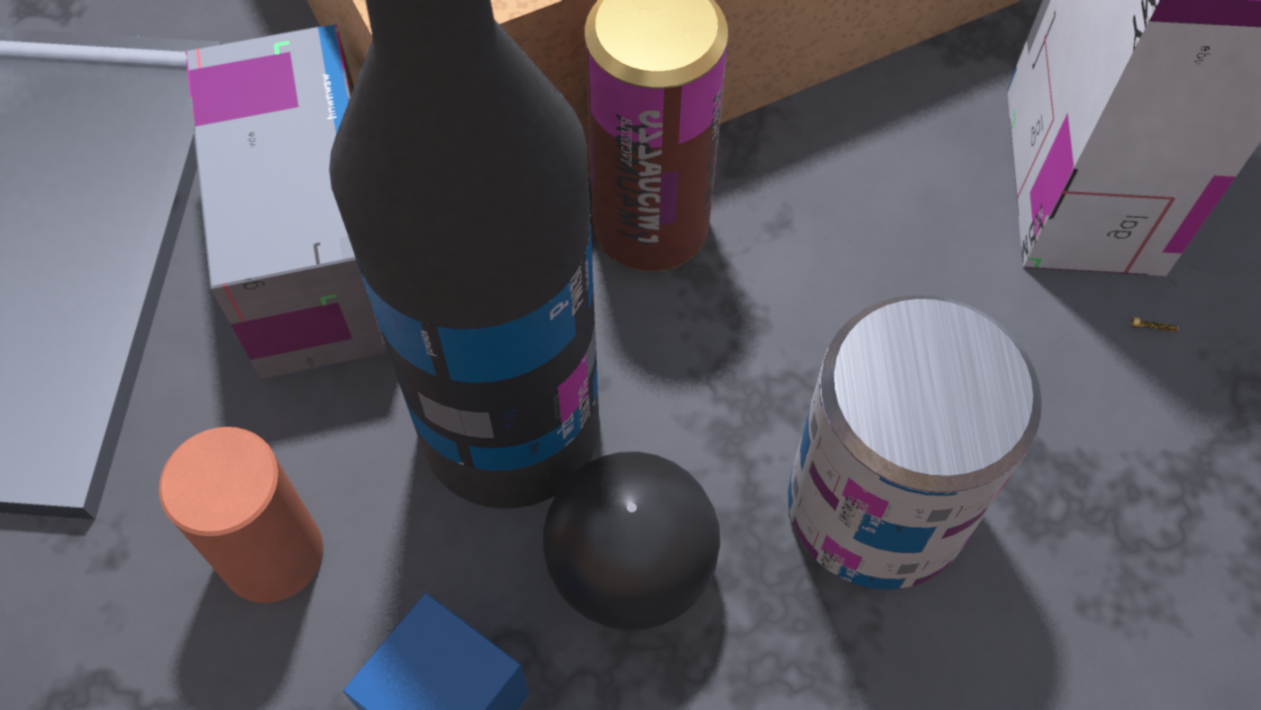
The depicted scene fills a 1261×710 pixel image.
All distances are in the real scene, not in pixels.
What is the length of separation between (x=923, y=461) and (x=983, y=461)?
0.76 inches

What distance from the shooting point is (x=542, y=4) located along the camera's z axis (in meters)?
0.494

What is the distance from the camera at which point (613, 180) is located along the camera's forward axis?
1.714 ft

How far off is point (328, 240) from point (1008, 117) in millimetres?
332

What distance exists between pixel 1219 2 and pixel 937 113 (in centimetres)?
19.8

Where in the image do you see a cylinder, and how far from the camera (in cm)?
[241, 514], 44.0 cm

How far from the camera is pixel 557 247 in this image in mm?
378

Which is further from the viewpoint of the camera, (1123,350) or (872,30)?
(872,30)

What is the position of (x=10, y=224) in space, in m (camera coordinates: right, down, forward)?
(-0.283, -0.059, 0.586)

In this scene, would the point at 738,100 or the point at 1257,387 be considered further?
the point at 738,100

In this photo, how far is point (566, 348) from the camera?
43.3 cm

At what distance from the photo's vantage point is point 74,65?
63.1 cm

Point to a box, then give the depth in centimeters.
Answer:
(278, 199), 50.4 centimeters

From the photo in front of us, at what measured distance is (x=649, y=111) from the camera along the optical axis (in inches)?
18.69

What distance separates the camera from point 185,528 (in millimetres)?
439

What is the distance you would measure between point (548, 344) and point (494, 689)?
124mm

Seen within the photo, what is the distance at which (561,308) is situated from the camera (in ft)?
1.338

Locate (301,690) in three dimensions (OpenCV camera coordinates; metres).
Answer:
(-0.126, 0.128, 0.490)

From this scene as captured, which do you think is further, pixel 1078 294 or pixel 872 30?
pixel 872 30
